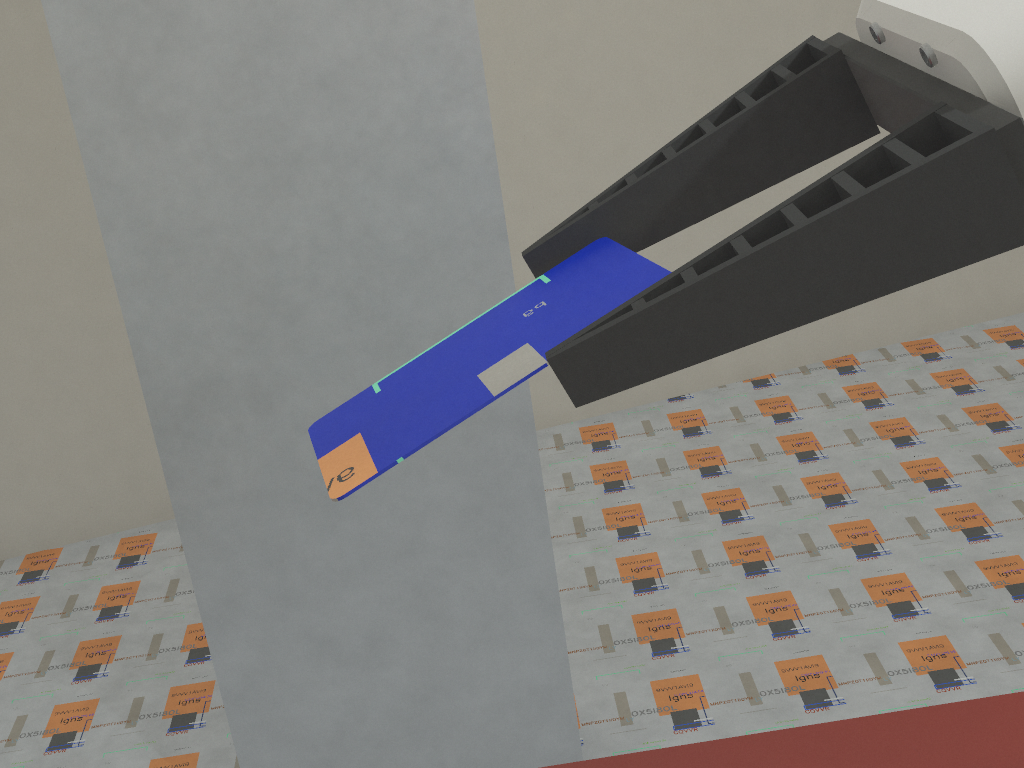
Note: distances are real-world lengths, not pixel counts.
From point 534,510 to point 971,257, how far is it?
1.488m

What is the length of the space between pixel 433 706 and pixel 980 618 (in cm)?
88.1

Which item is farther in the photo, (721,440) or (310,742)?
(721,440)

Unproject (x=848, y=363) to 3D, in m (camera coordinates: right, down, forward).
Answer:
(0.745, -0.045, 3.106)

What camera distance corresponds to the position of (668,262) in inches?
116.27

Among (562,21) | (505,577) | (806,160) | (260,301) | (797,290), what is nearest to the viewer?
(797,290)

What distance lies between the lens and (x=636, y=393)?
303.9 cm

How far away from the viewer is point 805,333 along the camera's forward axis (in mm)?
3101

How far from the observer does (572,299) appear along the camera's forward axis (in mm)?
315

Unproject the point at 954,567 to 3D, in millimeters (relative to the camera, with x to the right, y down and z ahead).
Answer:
(722, 299, 2287)

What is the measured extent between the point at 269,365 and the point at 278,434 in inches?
3.48

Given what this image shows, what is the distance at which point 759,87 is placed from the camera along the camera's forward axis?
35.1cm

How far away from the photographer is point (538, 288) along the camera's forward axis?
335 mm

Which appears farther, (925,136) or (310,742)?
(310,742)

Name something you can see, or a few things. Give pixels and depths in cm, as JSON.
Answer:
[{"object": "card", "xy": [473, 365], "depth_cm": 31.3}]

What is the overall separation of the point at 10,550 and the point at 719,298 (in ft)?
9.002

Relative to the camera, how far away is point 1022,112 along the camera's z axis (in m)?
0.257

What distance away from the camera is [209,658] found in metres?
2.343
